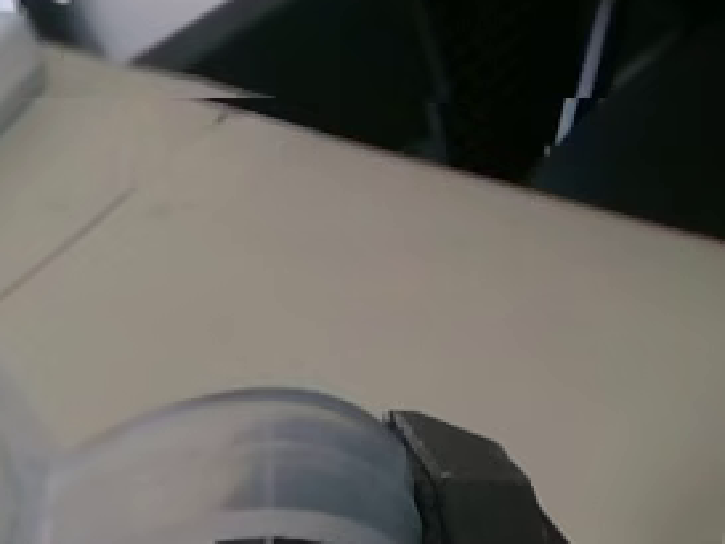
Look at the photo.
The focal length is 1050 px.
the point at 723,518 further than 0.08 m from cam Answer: Yep
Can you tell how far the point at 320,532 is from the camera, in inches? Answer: 2.8 in
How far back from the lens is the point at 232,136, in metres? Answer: 0.319 m
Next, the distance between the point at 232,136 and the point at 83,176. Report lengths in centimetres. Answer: 4.7 cm
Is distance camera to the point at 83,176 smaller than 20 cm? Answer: Nope
